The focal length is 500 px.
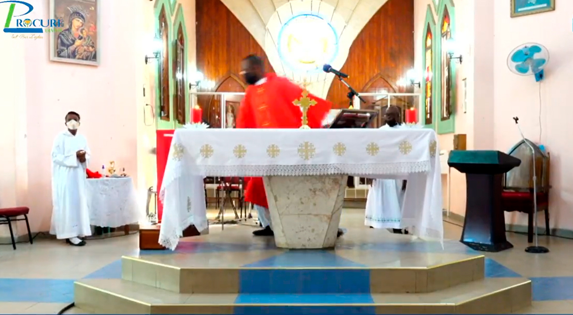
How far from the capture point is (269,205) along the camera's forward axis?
4.18 meters

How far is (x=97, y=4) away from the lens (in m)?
7.24

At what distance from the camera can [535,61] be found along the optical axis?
261 inches

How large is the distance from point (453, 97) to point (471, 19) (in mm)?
1539

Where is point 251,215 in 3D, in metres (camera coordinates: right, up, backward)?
(-0.59, -0.98, -8.33)

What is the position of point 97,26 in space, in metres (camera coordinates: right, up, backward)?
(-2.76, 1.91, -7.25)

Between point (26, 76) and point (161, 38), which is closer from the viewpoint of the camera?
point (26, 76)

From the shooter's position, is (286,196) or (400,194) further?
(400,194)

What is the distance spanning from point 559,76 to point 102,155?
656 cm

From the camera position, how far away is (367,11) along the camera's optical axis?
40.4ft

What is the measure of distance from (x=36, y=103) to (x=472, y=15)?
645 cm

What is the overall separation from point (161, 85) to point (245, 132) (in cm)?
550

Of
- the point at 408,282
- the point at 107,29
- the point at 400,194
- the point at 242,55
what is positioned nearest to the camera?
the point at 408,282

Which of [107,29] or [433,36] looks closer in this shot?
[107,29]

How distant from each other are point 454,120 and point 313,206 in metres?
5.53

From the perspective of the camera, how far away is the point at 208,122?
40.9 ft

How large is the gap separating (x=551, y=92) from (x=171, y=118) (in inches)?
266

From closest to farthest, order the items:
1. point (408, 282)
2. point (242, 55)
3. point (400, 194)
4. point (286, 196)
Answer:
point (408, 282)
point (286, 196)
point (400, 194)
point (242, 55)

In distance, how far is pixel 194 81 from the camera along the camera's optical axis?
40.2 feet

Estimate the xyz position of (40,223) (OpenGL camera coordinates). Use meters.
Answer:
(-3.36, -0.90, -6.80)

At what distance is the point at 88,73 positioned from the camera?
7191 millimetres

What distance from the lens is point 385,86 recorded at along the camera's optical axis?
12.4m

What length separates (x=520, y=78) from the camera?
7.16m
